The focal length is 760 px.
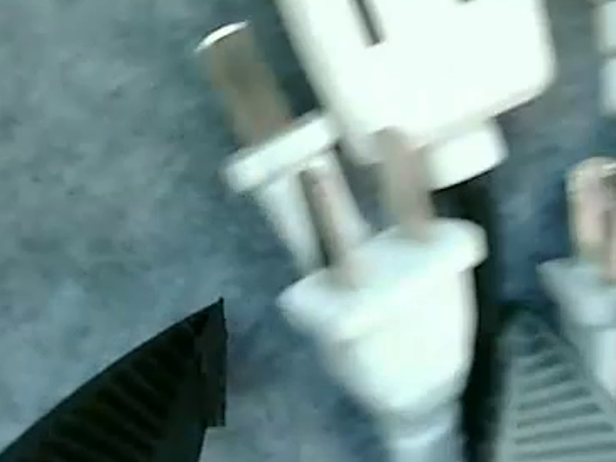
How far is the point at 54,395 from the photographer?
0.391ft

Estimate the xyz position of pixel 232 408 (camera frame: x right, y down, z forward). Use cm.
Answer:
(-1.2, 2.8, 11.8)

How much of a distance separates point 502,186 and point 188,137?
4.7cm

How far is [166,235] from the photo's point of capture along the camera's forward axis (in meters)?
0.11

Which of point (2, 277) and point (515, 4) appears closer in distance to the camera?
point (515, 4)

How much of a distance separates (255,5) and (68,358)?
6.1cm

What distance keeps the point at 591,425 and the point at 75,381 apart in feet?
0.25

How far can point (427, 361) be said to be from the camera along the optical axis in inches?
4.09

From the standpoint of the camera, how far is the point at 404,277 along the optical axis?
10.1 centimetres

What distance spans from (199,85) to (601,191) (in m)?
0.06

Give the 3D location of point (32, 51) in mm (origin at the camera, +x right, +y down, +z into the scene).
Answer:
(-40, -26, 108)

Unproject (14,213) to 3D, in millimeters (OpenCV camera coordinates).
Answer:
(-45, -3, 114)

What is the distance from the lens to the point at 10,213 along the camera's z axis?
0.375 ft

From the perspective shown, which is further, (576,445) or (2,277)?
(2,277)

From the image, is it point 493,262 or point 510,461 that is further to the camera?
point 493,262

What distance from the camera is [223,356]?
0.12 meters

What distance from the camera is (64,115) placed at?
0.362 ft

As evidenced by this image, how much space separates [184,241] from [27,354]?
0.03 m

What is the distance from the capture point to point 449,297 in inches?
4.05

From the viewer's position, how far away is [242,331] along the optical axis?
11.7cm

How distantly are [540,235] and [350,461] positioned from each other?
4.5 centimetres
